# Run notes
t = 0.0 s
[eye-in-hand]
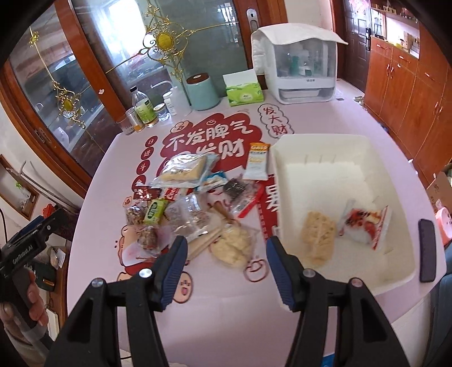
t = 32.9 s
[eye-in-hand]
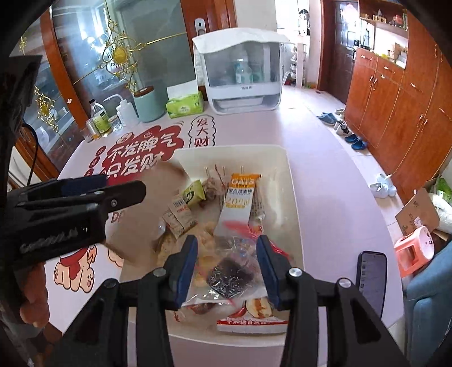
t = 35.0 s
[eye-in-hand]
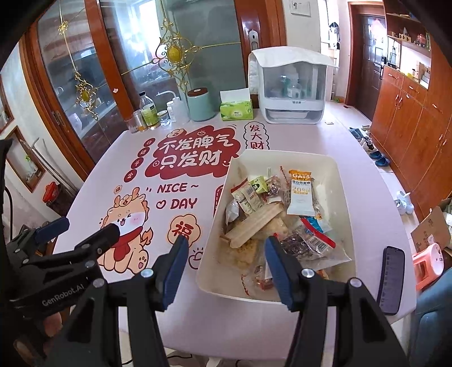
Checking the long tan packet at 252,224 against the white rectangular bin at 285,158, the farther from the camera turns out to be the white rectangular bin.
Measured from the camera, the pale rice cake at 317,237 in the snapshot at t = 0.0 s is 10.1in away.
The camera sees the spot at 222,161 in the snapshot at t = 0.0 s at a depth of 17.3in.
